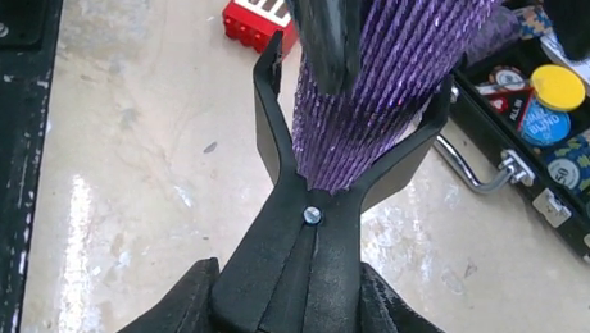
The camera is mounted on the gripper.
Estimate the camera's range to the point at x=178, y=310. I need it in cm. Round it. 10
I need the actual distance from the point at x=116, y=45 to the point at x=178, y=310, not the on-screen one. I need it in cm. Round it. 47
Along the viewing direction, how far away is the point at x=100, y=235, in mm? 436
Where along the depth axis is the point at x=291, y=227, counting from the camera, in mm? 124
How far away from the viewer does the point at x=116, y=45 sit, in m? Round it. 0.53
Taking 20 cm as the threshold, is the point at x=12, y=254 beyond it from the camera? yes
